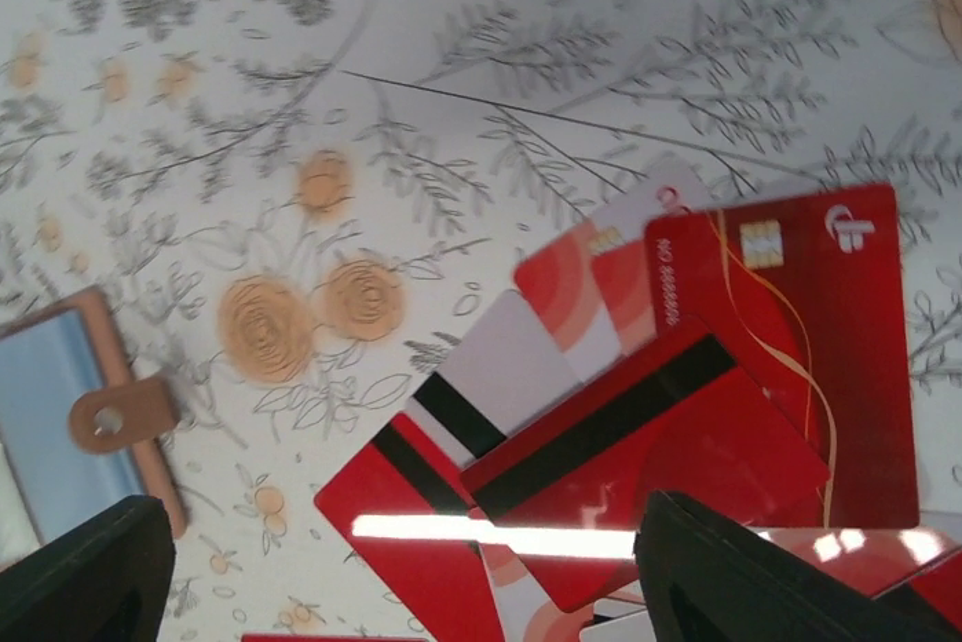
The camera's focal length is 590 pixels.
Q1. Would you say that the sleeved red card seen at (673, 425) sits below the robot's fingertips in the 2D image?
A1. no

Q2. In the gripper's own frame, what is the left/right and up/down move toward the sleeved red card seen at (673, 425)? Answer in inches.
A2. right: 2.8, then down: 0.9

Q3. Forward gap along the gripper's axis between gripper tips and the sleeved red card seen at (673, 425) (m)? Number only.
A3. 0.062

